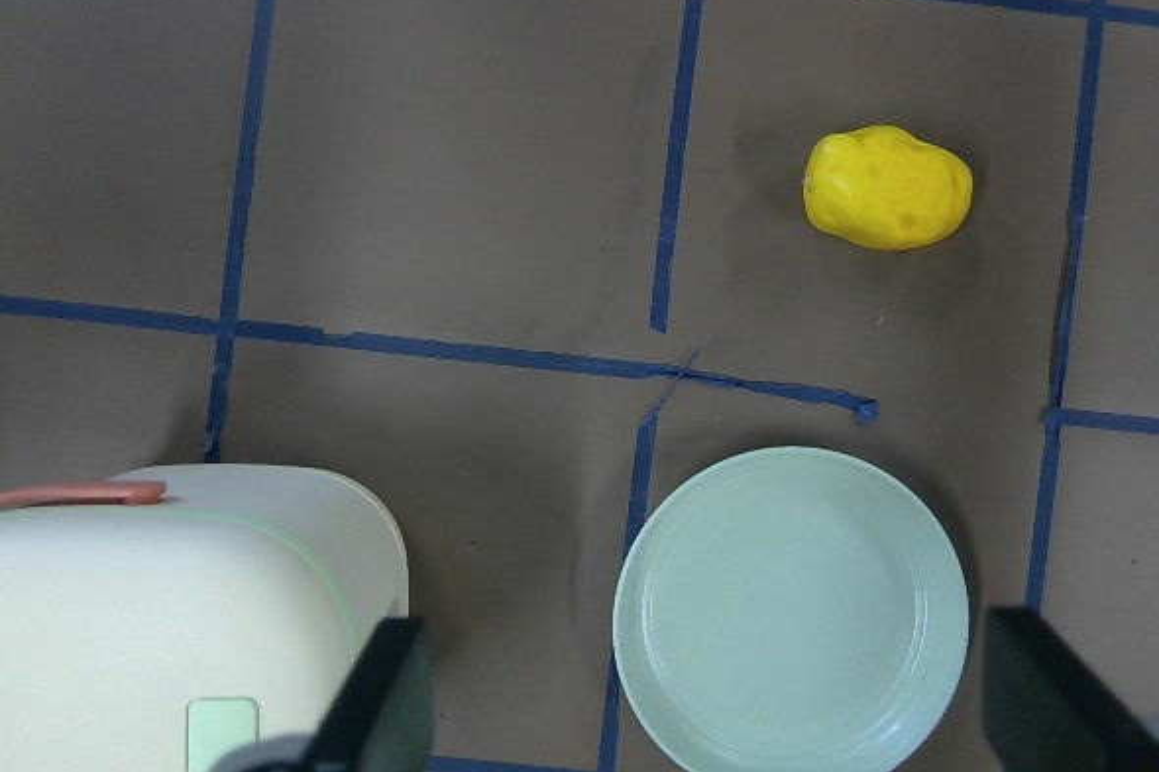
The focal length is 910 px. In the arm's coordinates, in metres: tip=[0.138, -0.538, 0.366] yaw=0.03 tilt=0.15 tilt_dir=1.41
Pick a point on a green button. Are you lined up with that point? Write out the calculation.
Green button: at (220, 723)
Spot straight below the gripper: (640, 436)
Error right in the image ≈ -0.163 m
Error up in the image ≈ -0.085 m
Image right, in the arm's axes = (cos(yaw), sin(yaw)) = (cos(0.03), sin(0.03)) = (1.000, 0.030)
Image up, in the arm's axes = (-sin(yaw), cos(yaw)) = (-0.030, 1.000)
Move = error right · image right + error up · image up = -0.163 · (1.000, 0.030) + (-0.085) · (-0.030, 1.000) = (-0.160, -0.090) m
Goal = tip + move = (0.138, -0.538) + (-0.160, -0.090) = (-0.022, -0.628) m
Length of the move = √((-0.160)² + (-0.090)²) = 0.184 m
Lined up (within 0.02 m)? 0.184 ≥ 0.02, so no
